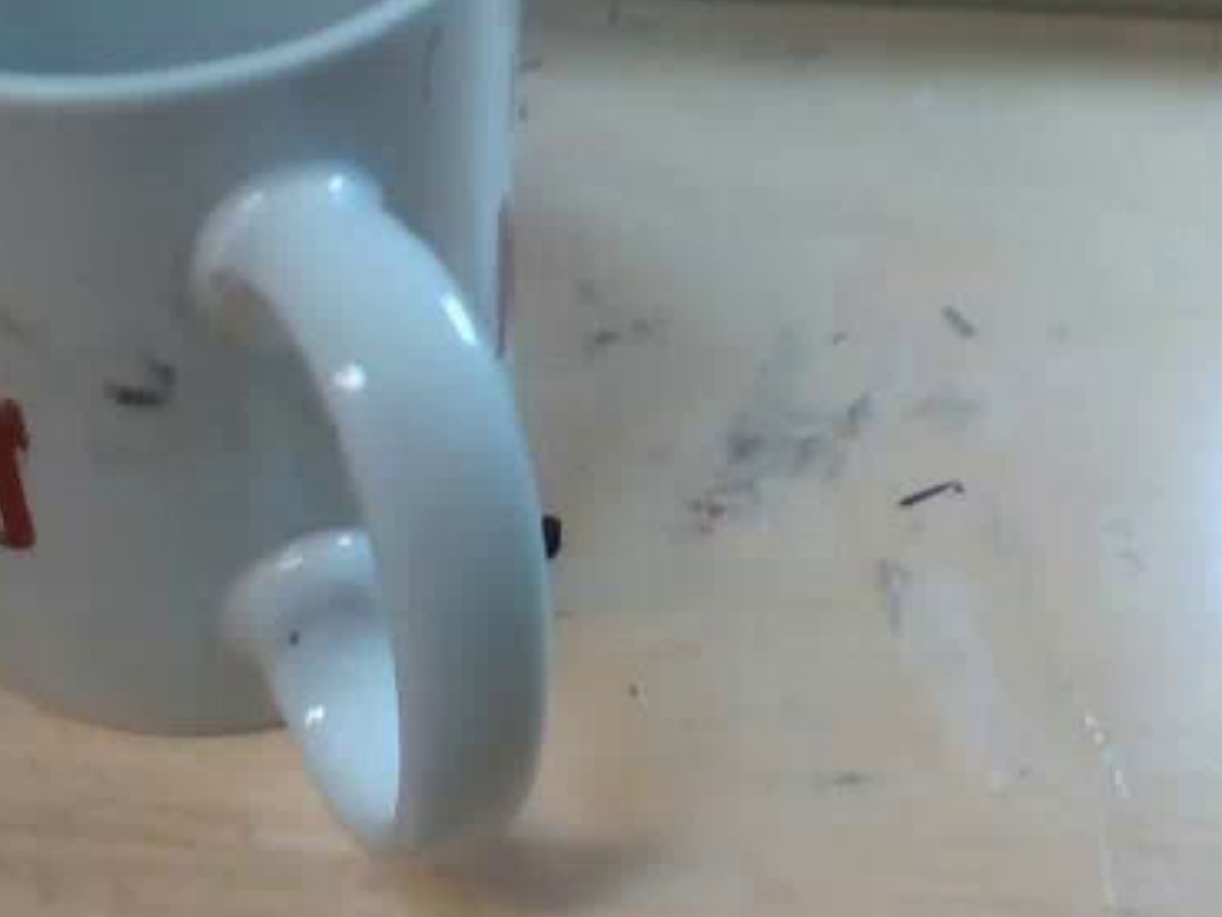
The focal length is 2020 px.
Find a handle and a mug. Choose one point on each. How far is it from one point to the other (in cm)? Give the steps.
Handle: at (420, 533), depth ≈ 18.3 cm
Mug: at (84, 300), depth ≈ 19.7 cm
Difference across the image ≈ 4.1 cm
Depth difference = 19.7 - 18.3 = 1.4 cm
Distance = √(difference across the image² + depth difference²) = √(4.1² + 1.4²) = 4.3 cm
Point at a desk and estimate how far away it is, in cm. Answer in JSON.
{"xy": [951, 533], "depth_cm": 27.9}
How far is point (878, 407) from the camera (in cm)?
29.5
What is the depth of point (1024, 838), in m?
0.248
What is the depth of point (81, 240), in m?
0.191
